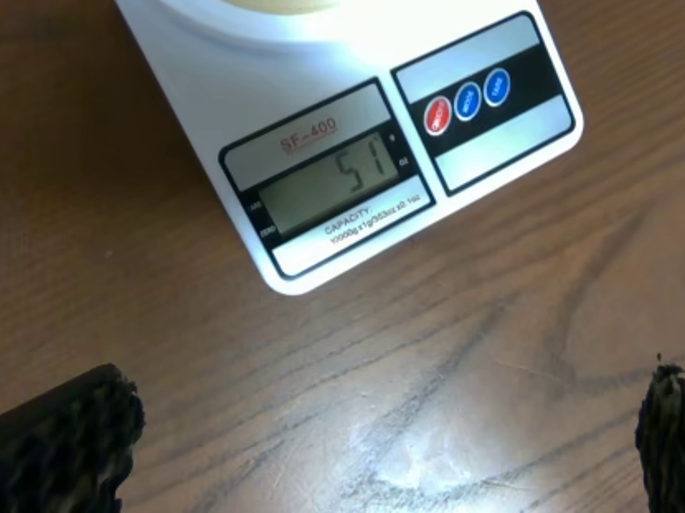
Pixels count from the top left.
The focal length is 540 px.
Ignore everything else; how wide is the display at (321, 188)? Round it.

2 centimeters.

